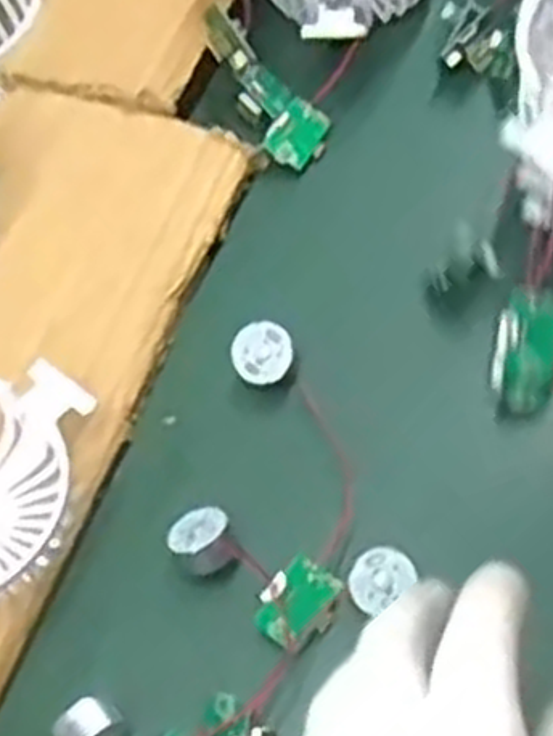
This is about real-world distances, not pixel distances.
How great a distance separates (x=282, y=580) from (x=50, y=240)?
0.609ft

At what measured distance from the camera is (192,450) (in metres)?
0.440

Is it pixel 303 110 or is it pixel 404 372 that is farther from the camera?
pixel 303 110

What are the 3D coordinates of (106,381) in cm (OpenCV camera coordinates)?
(-6.6, 0.6, 45.0)

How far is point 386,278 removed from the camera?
45.8 centimetres

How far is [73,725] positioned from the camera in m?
0.371

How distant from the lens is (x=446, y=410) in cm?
42.5

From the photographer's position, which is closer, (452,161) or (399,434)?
(399,434)

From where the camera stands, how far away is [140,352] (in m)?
0.456

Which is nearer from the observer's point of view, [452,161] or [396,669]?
[396,669]

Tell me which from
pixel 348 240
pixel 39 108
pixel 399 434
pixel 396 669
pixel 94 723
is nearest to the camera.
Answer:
pixel 396 669

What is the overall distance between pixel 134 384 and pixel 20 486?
0.059 metres

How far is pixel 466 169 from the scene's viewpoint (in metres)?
0.478

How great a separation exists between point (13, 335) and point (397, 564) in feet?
0.600

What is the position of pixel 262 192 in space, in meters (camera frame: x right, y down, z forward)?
(-0.006, -0.074, 0.497)

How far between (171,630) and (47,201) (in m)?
0.199

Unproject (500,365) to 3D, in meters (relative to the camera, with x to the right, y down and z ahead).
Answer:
(0.083, -0.001, 0.422)

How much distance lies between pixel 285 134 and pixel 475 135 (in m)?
0.082

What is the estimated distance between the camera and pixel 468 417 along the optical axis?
16.68 inches

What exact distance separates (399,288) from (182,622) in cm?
15.6

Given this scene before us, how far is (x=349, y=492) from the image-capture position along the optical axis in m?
0.417

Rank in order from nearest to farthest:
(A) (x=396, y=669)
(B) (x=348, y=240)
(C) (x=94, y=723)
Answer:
1. (A) (x=396, y=669)
2. (C) (x=94, y=723)
3. (B) (x=348, y=240)

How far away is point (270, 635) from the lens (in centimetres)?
38.9
